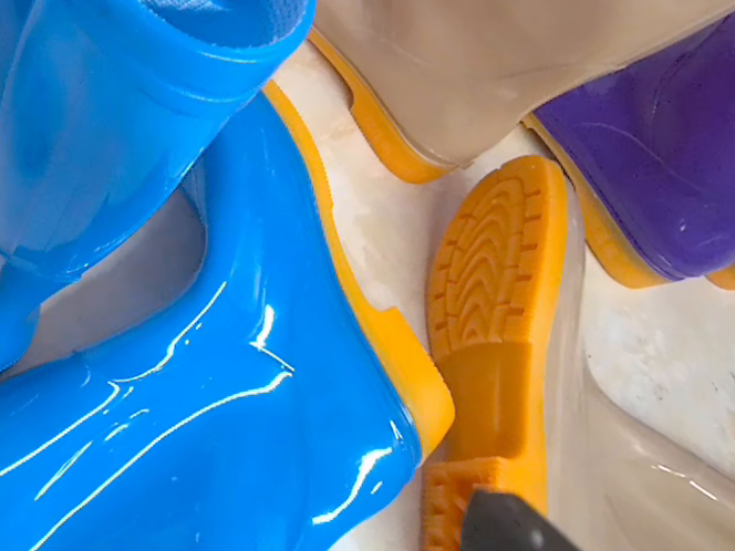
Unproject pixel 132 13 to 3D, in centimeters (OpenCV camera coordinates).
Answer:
(-4.2, -4.5, 12.8)

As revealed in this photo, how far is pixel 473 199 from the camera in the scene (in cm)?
51.2

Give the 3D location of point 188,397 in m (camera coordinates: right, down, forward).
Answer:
(-0.081, 0.052, 0.345)

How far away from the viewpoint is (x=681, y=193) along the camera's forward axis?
1.819 ft

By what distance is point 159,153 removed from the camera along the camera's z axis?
0.523 feet

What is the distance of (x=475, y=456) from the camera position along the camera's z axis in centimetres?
44.3

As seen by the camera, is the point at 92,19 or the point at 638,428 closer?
the point at 92,19

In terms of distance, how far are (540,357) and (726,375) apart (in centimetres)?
24.2

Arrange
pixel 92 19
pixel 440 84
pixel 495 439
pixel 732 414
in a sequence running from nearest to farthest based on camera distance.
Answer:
1. pixel 92 19
2. pixel 495 439
3. pixel 440 84
4. pixel 732 414

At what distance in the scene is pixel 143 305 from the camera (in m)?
0.393

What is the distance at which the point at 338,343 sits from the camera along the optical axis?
38.6 cm

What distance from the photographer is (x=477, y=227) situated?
49.5 cm

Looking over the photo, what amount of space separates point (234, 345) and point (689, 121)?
0.333 m

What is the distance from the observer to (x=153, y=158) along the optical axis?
16.2cm

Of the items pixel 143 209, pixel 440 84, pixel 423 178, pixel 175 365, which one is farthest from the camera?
pixel 423 178

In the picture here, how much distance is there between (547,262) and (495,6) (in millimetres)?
130

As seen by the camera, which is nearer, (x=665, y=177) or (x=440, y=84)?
(x=440, y=84)

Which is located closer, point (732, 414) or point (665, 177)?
point (665, 177)

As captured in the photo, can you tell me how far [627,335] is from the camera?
0.592m

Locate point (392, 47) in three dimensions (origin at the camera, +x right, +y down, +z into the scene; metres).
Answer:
(0.015, -0.135, 0.483)

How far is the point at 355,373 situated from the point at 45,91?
252mm

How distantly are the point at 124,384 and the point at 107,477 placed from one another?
3.7cm

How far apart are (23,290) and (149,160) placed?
105 millimetres
